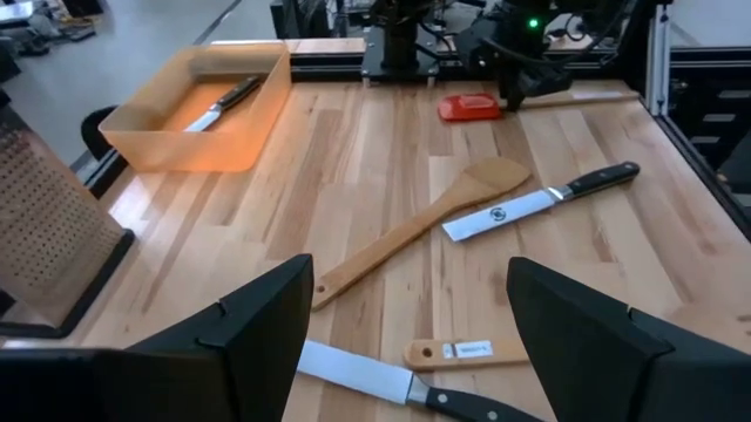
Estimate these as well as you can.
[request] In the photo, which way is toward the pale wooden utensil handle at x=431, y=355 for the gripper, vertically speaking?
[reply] down
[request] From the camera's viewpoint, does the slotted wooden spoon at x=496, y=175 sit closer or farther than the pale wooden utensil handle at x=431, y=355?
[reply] farther
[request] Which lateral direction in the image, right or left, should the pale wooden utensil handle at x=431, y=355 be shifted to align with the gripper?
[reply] left
